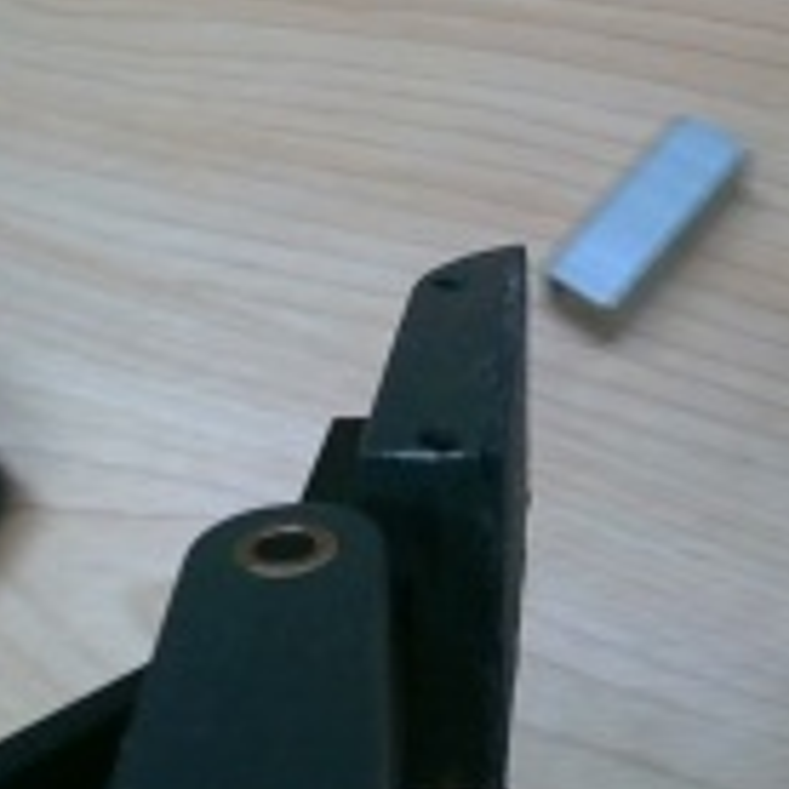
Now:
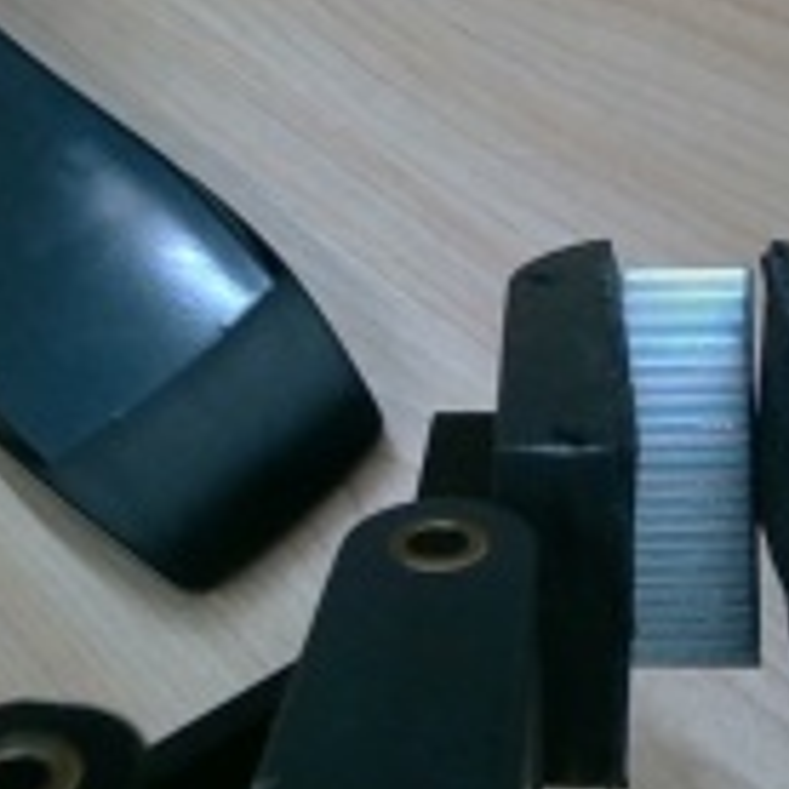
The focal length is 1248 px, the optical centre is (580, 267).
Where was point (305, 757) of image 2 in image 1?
on the gripper
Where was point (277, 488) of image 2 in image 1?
out of view
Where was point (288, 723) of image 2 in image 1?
on the gripper
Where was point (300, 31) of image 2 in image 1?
out of view
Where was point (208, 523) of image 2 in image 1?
out of view
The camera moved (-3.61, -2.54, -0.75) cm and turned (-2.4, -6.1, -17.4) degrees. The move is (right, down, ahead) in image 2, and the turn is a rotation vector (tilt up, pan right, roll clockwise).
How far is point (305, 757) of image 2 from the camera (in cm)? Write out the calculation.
In image 1: it moves with the camera, so can't triangulate
Estimated depth ≈ 5.5 cm
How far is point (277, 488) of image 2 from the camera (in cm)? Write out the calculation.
In image 1: out of view, so can't triangulate
Estimated depth ≈ 18.0 cm
